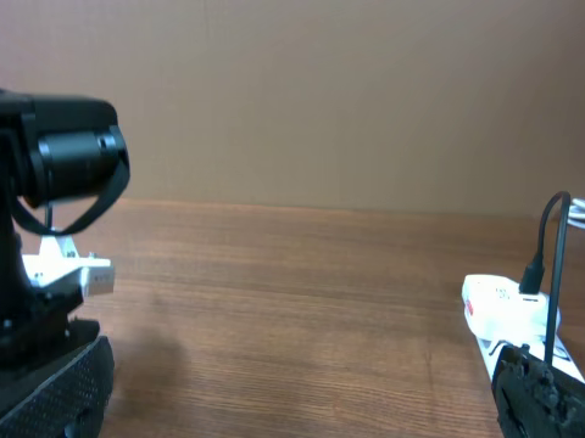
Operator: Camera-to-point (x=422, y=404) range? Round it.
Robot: 0.30 m.
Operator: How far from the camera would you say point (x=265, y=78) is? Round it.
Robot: 0.58 m.
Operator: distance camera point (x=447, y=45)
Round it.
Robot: 0.52 m.
